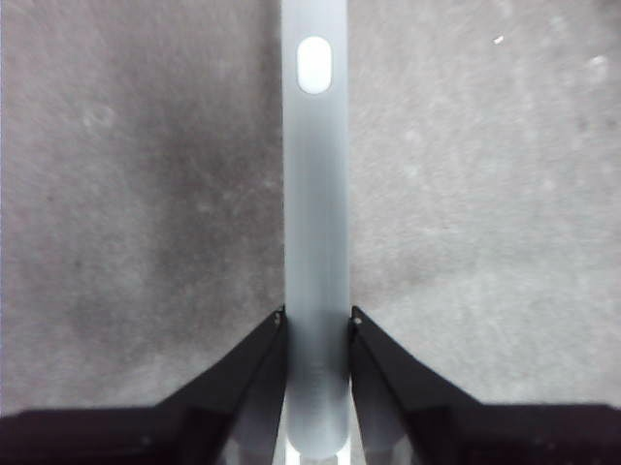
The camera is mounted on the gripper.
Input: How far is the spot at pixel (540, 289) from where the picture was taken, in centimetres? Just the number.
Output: 24.8
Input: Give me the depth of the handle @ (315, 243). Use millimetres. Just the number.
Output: 114
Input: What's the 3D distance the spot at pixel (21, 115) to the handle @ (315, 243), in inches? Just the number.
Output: 6.9
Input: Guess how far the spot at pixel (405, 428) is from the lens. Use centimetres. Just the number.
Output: 7.7
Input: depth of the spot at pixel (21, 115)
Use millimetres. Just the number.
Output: 206
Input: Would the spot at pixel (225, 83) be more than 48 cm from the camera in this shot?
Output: no
